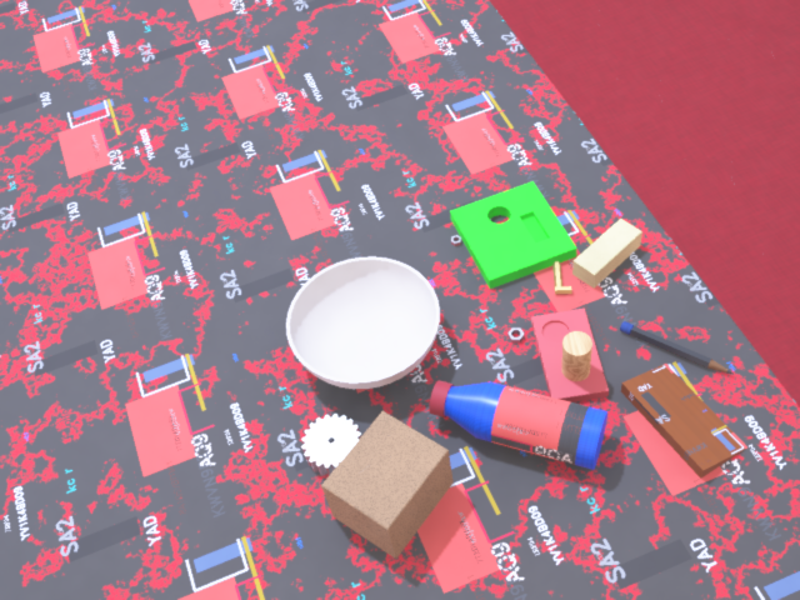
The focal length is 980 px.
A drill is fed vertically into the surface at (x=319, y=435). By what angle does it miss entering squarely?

about 0 deg

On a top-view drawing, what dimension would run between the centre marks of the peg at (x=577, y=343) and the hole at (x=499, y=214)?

about 195 mm

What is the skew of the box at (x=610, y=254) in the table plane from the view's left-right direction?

about 44 deg

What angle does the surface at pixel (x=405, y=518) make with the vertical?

about 1 deg

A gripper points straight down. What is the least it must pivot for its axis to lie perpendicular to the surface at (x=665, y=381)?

about 16 deg

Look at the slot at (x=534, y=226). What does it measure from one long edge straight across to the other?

about 15 mm

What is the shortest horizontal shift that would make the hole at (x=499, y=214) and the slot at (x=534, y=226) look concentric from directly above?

about 39 mm

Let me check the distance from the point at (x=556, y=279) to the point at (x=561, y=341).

about 75 mm

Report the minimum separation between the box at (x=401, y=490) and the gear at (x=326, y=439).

about 12 mm

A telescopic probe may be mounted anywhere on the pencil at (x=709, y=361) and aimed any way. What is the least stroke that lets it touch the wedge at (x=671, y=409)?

about 11 mm

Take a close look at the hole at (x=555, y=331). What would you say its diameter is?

about 25 mm

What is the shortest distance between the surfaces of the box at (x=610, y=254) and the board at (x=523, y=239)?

about 12 mm

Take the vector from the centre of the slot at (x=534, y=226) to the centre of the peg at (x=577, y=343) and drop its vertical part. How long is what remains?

about 169 mm

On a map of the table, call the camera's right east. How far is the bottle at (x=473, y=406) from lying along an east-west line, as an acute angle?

about 20 deg

